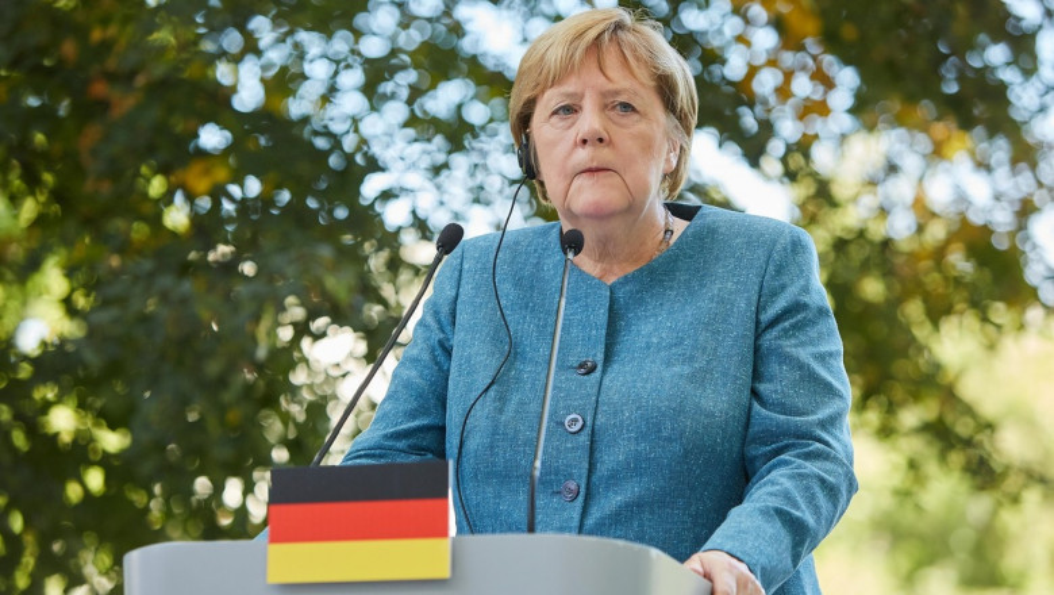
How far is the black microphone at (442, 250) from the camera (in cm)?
502.7
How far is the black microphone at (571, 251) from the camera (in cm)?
484.1
